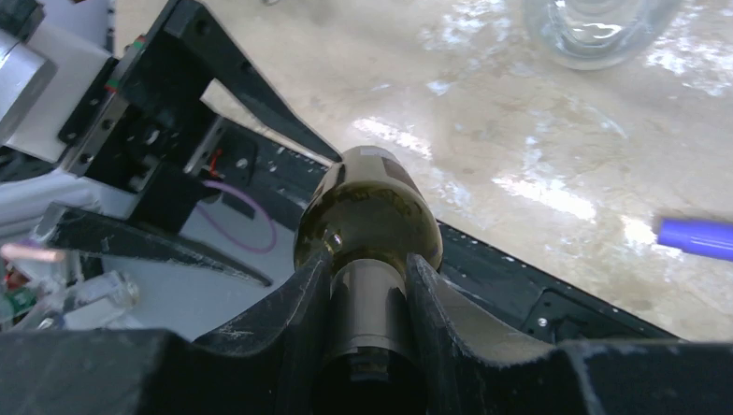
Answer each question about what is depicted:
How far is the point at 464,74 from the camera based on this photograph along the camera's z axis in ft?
1.387

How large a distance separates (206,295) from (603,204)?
2.078 ft

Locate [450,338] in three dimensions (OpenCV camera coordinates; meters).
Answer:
(0.017, 0.026, 0.080)

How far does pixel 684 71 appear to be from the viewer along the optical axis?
337 millimetres

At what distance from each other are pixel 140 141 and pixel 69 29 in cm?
62.3

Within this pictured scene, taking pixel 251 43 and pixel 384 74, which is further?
pixel 251 43

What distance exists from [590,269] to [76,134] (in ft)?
1.457

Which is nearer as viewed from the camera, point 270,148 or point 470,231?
point 470,231

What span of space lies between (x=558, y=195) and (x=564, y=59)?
132mm

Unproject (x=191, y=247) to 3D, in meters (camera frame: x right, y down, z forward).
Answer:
(-0.101, 0.023, 0.235)

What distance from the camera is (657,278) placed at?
387 millimetres

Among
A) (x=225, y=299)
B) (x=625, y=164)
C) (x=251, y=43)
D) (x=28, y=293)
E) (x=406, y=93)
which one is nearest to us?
(x=625, y=164)

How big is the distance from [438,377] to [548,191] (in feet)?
1.212

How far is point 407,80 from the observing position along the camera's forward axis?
1.487 feet

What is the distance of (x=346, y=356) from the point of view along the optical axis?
0.105 metres

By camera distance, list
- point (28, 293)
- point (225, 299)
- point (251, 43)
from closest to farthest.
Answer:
point (251, 43)
point (225, 299)
point (28, 293)

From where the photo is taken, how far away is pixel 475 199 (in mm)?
452

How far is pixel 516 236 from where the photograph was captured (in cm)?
44.2

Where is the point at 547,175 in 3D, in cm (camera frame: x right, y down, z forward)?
(18.5, -3.3, 41.1)

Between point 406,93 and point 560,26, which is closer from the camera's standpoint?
point 560,26

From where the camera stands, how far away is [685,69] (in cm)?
33.6

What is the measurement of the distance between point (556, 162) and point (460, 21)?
0.173 metres

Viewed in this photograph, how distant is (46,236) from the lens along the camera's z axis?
7.31 inches
